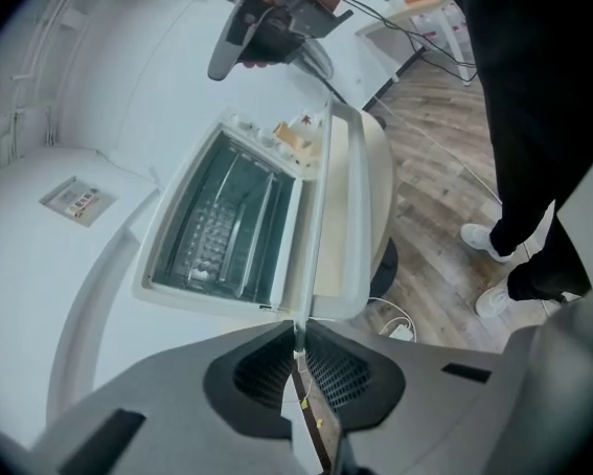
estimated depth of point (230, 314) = 23.9 cm
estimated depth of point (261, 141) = 33.3 cm
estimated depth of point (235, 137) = 30.2 cm
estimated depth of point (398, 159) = 102.7 cm
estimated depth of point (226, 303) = 23.7 cm
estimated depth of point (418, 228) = 80.2 cm
